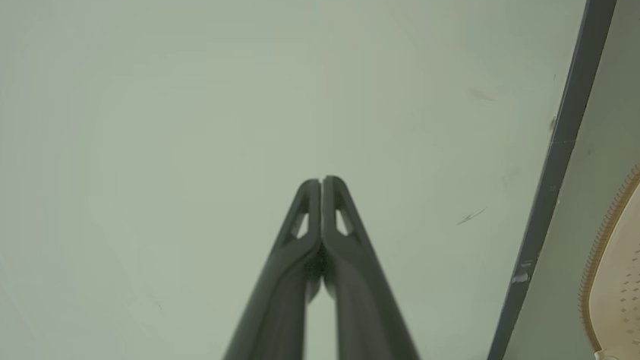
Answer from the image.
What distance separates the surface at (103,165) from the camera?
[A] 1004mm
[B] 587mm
[B] 587mm
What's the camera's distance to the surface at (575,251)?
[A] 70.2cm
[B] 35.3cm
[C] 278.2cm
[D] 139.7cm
[A] 70.2cm
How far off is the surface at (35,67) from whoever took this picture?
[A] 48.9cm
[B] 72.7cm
[A] 48.9cm
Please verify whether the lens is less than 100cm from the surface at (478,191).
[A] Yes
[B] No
[A] Yes
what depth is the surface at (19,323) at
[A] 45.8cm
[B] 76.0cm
[B] 76.0cm
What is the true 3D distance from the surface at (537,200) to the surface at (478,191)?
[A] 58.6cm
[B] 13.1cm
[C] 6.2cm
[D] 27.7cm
[B] 13.1cm
